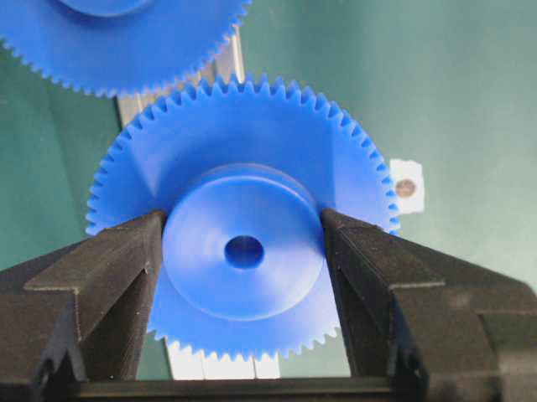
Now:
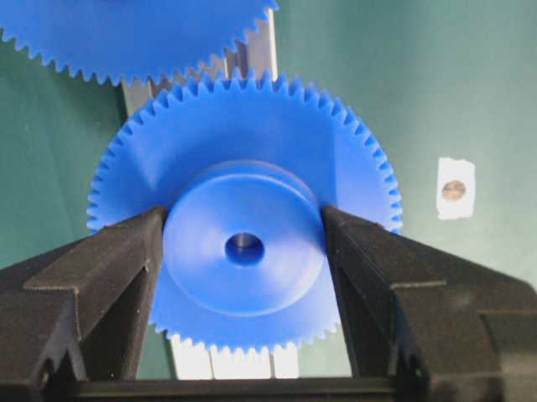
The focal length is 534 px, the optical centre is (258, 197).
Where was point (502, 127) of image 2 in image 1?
[443, 131]
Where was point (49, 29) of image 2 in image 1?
[54, 47]
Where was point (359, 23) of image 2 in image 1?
[313, 43]
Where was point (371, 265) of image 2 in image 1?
on the gripper
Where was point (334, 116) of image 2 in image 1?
moved
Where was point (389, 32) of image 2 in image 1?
[339, 50]
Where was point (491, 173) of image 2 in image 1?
[437, 172]
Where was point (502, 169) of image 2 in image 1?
[446, 168]
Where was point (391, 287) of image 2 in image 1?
on the gripper
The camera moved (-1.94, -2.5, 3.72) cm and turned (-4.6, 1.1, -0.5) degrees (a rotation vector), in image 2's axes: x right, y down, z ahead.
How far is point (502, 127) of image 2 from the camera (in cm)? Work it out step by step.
Same point in image 1: (443, 131)
Lens distortion: small
With the camera's turn undone = (443, 131) rotated by (4.6, -1.1, 0.5) degrees = (435, 89)
Shift in x = 435 - 502 = -67 px
Pixels from centre = 435 - 258 = 177 px
Depth = (focal length × move right - pixels from centre × move ahead) / shift = (534 × (-1.94) - 177 × 3.72) / (-67) = (-1035.96 - 658.44) / (-67) = -1694.4 / (-67) = 25.3 cm
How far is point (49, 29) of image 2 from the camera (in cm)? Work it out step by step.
Same point in image 1: (54, 47)
Lens distortion: small
With the camera's turn undone = (54, 47) rotated by (4.6, -1.1, 0.5) degrees = (38, -4)
Shift in y = -4 - 29 = -33 px
Pixels from centre = -4 - 197 = -201 px
Depth = (focal length × move down - pixels from centre × move ahead) / shift = (534 × (-2.5) - (-201) × 3.72) / (-33) = (-1335 - (-747.72)) / (-33) = -587.28 / (-33) = 17.8 cm
